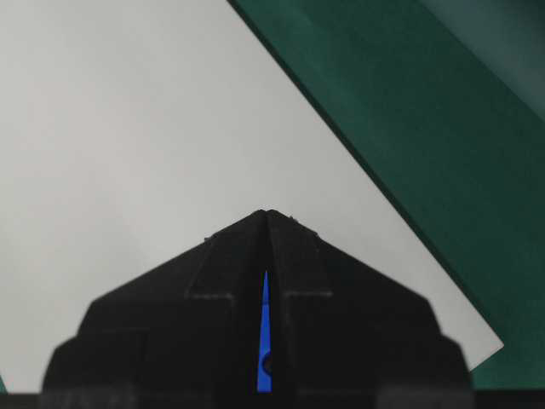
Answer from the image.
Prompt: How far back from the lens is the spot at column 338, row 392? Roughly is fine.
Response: 0.07 m

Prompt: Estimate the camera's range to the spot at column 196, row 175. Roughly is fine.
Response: 0.33 m

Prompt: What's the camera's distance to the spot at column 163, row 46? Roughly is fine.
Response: 0.37 m

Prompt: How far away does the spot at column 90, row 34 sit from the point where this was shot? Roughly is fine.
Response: 0.38 m

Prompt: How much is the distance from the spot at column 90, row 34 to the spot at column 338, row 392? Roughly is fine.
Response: 0.36 m

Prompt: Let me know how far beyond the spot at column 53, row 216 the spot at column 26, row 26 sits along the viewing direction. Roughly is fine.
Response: 0.06 m

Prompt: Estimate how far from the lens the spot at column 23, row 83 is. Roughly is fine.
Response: 0.36 m

